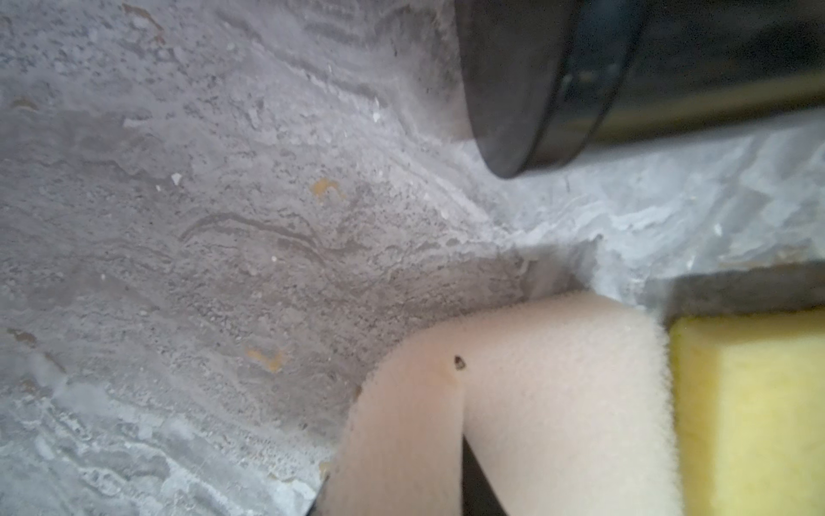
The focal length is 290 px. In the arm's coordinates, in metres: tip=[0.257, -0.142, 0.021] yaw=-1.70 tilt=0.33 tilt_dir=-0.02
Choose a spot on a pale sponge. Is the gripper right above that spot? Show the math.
Pale sponge: pixel (746, 382)
Going straight down, the gripper lands at: (406, 408)
Gap right in the image: about 0.091 m
Gap up in the image: about 0.023 m
Image right, in the arm's axes = (cos(yaw), sin(yaw)) = (cos(-1.70), sin(-1.70)) = (-0.129, -0.992)
Image up, in the arm's axes = (-sin(yaw), cos(yaw)) = (0.992, -0.129)
Move = gap right * image right + gap up * image up = 0.091 * (-0.129, -0.992) + 0.023 * (0.992, -0.129) = (0.011, -0.093) m
Goal = tip + move = (0.257, -0.142) + (0.011, -0.093) = (0.268, -0.235) m
Distance to move = sqrt(0.011^2 + (-0.093)^2) = 0.094 m
Lined up (within 0.02 m)? 0.094 >= 0.02, so no
